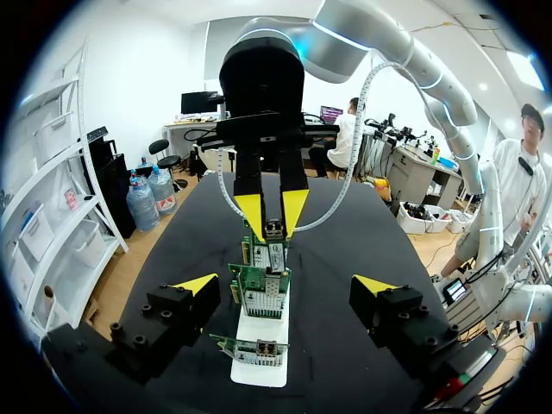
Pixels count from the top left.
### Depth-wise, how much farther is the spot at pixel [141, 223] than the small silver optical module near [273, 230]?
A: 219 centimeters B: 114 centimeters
B

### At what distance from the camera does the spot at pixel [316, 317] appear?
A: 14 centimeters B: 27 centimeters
B

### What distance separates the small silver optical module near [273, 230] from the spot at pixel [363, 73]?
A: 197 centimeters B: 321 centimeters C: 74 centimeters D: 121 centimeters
B

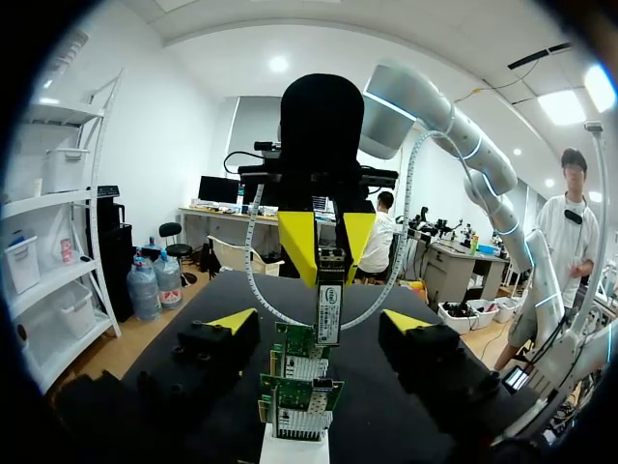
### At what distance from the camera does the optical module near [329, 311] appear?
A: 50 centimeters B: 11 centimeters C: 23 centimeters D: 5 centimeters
B

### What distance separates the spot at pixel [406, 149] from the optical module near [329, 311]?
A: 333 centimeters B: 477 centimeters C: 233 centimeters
A

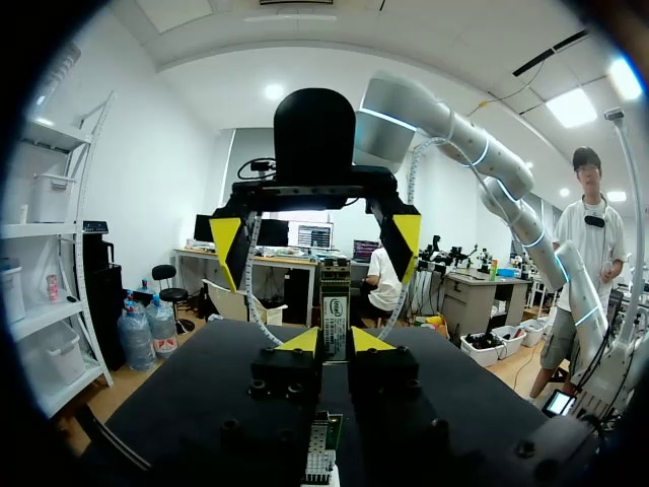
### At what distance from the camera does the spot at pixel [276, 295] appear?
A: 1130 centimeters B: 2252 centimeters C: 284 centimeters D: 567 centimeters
C

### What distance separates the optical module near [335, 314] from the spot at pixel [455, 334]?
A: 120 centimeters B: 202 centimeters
B

